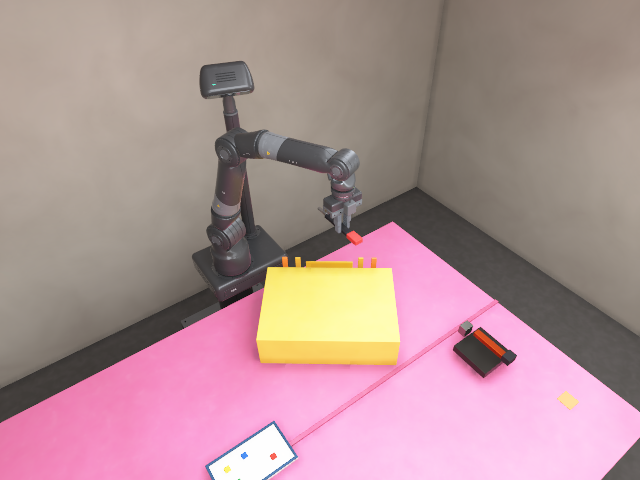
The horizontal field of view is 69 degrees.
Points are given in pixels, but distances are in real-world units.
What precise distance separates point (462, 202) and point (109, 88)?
2.372 metres

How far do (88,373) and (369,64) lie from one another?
2314 mm

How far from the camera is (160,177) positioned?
229.5 cm

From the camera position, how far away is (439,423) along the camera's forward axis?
57.94 inches

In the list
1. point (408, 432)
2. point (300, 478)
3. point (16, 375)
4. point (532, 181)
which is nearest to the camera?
point (300, 478)

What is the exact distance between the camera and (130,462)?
1401 mm

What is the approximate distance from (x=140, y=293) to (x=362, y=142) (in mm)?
1642

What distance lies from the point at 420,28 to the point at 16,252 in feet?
8.056

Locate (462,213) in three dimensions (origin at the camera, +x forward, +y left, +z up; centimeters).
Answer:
(335.8, -103.1, 19.2)

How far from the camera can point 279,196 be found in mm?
2845

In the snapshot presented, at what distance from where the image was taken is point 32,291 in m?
2.229

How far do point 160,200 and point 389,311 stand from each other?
136.7 centimetres

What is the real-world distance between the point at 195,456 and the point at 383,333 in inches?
27.59

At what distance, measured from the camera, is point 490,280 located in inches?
114.92

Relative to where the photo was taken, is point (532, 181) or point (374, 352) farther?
point (532, 181)

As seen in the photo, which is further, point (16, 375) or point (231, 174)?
point (16, 375)

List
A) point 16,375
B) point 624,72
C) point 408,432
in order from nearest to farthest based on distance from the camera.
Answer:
point 408,432 → point 624,72 → point 16,375

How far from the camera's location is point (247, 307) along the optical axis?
183.4 centimetres

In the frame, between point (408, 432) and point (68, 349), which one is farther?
point (68, 349)

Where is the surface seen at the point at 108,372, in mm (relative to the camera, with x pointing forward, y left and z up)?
(1630, 743, -465)

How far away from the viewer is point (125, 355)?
256.2 centimetres

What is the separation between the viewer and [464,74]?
2846 millimetres

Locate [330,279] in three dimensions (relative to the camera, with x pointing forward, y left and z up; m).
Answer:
(1.747, -0.040, -0.149)
